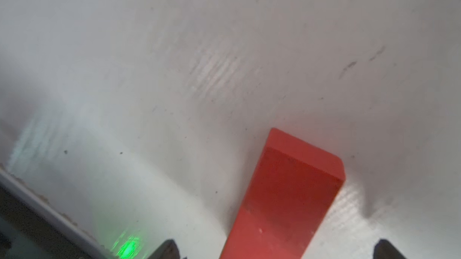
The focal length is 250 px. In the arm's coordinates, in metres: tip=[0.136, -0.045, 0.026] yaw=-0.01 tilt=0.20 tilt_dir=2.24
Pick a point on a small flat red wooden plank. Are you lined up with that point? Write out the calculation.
Small flat red wooden plank: pixel (283, 206)
Going straight down, the gripper lands at: (263, 235)
Error right in the image ≈ 0.008 m
Error up in the image ≈ 0.014 m
Image right, in the arm's axes = (cos(yaw), sin(yaw)) = (cos(-0.01), sin(-0.01)) = (1.000, -0.010)
Image up, in the arm's axes = (-sin(yaw), cos(yaw)) = (0.010, 1.000)
Move = error right × image right + error up × image up = 0.008 × (1.000, -0.010) + 0.014 × (0.010, 1.000) = (0.008, 0.014) m
Target = tip + move = (0.136, -0.045) + (0.008, 0.014) = (0.144, -0.031) m
Distance to move = √(0.008² + 0.014²) = 0.016 m
Lined up (within 0.02 m)? 0.016 < 0.02, so yes
